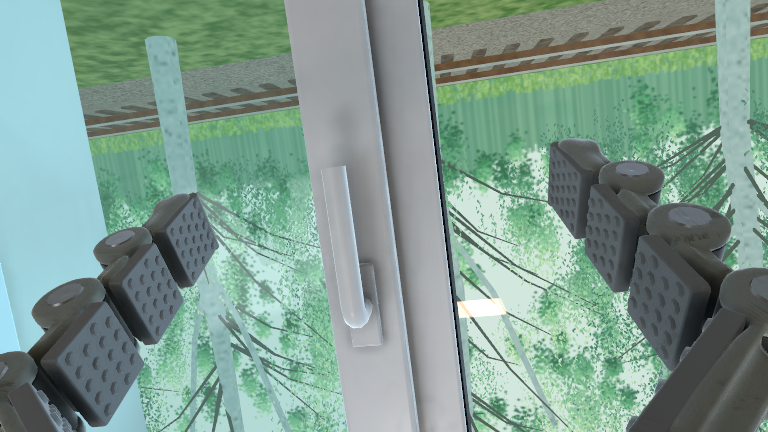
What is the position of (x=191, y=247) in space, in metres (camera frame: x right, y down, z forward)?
(-0.062, 0.010, 0.141)

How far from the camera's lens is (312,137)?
354 millimetres

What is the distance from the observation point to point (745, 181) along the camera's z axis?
19.244ft

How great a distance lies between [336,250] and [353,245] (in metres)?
0.013

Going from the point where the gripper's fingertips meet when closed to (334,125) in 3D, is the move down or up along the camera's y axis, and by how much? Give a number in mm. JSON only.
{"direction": "up", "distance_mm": 66}

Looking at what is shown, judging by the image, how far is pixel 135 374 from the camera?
10.9cm

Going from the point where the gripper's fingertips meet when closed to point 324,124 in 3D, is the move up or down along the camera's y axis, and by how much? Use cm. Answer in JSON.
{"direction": "up", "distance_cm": 6.7}

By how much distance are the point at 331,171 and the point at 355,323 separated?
11.3 centimetres

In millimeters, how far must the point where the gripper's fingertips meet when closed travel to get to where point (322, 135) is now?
217

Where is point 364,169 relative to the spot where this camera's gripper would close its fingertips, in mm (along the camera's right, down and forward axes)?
(-12, -31, 203)

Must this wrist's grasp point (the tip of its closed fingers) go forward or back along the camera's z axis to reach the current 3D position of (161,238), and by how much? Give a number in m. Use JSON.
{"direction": "back", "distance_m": 0.020}

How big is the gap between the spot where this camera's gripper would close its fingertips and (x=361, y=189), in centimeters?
20.7

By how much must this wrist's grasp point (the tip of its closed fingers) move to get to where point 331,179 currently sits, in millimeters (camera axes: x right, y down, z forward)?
(-33, -19, 158)

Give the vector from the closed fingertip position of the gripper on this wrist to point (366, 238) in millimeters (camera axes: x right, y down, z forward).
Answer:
(-11, 25, 210)

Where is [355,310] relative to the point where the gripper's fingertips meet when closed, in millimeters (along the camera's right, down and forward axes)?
(-17, 75, 169)

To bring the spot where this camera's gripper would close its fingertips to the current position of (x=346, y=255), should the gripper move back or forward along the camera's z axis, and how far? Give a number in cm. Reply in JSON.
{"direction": "forward", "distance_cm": 16.4}

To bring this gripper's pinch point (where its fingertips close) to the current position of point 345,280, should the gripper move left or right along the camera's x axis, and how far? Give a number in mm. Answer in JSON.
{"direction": "left", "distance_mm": 24}

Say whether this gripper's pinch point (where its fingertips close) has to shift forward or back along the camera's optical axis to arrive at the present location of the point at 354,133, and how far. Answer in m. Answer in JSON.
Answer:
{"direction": "forward", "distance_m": 0.201}

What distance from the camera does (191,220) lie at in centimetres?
14.3
